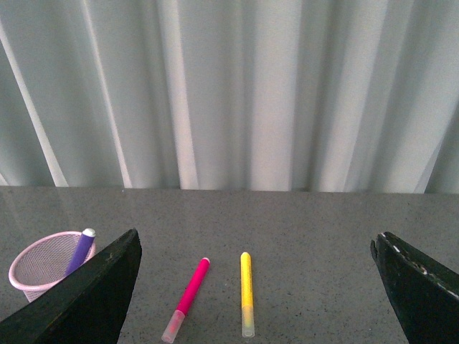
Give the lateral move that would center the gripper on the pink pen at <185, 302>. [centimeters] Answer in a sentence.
The lateral move that lines the hand up with the pink pen at <185, 302> is 6.8 centimeters left.
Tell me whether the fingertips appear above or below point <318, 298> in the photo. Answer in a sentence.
The fingertips appear above point <318, 298> in the photo.
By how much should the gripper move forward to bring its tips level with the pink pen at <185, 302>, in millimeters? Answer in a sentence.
Looking down the gripper's axis, the fingertips are behind the pink pen at <185, 302> by 167 millimeters.
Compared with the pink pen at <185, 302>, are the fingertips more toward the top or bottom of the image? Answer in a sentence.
The fingertips are nearer the top of the image than the pink pen at <185, 302>.
